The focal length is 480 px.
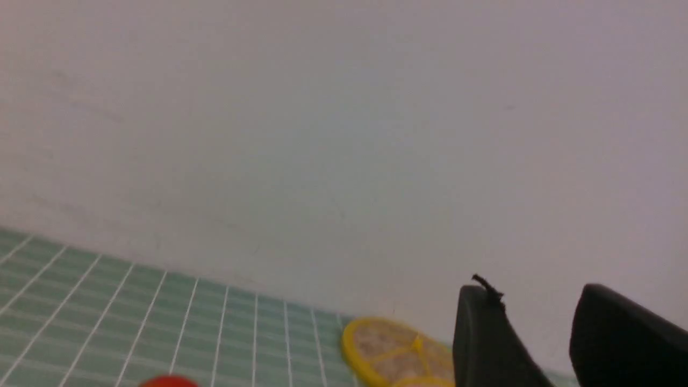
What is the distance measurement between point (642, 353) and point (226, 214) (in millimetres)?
497

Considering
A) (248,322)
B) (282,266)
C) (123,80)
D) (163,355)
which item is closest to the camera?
(163,355)

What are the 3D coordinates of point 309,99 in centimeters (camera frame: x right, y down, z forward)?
(-4.0, -10.8, 52.0)

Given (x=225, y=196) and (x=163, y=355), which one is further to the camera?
(x=225, y=196)

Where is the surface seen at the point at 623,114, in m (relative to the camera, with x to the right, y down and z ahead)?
(0.333, -0.102, 0.588)

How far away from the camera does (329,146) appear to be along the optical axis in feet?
1.775

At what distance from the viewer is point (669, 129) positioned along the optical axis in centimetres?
60.5

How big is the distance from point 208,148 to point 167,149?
0.041 metres

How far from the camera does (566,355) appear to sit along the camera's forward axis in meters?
0.711

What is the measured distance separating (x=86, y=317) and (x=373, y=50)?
1.245ft

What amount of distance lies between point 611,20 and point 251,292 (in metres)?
0.520

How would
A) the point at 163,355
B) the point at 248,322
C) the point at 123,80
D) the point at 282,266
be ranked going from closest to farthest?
the point at 163,355, the point at 123,80, the point at 248,322, the point at 282,266

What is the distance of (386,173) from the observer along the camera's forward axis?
0.564m

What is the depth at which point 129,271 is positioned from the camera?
0.534m

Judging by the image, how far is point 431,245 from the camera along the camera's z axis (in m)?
0.608

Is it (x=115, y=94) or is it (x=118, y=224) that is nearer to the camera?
(x=115, y=94)

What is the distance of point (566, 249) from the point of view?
25.31 inches

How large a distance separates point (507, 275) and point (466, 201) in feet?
0.418

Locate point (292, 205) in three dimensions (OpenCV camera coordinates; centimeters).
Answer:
(-6.3, 0.6, 55.9)

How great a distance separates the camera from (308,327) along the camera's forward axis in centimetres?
57.1

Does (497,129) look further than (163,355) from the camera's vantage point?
Yes

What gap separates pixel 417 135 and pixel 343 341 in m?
0.249

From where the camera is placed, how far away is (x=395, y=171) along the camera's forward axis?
565mm
